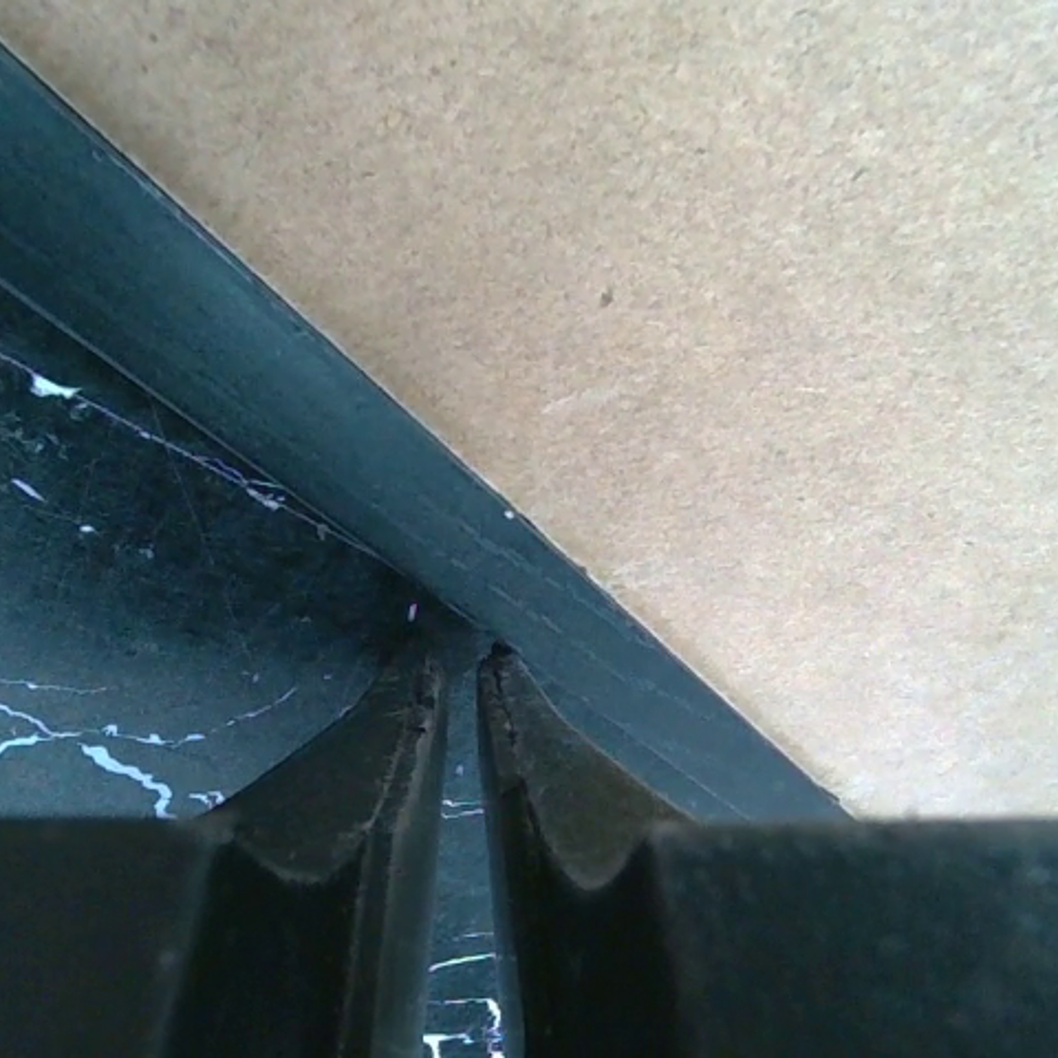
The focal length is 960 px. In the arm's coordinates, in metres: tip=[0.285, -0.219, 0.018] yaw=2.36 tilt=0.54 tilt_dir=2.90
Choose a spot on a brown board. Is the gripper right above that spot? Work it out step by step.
Brown board: pixel (895, 303)
Spot straight below the gripper: (456, 650)
Offset right in the picture ≈ 0.062 m
Offset up in the picture ≈ 0.051 m
Picture right, in the arm's axes = (cos(yaw), sin(yaw)) = (cos(2.36), sin(2.36)) = (-0.710, 0.704)
Picture up, in the arm's axes = (-sin(yaw), cos(yaw)) = (-0.704, -0.710)
Move = offset right × picture right + offset up × picture up = 0.062 × (-0.710, 0.704) + 0.051 × (-0.704, -0.710) = (-0.080, 0.007) m
Goal = tip + move = (0.285, -0.219) + (-0.080, 0.007) = (0.205, -0.212) m
Distance to move = √((-0.080)² + 0.007²) = 0.080 m
Lined up (within 0.02 m)? 0.080 ≥ 0.02, so no
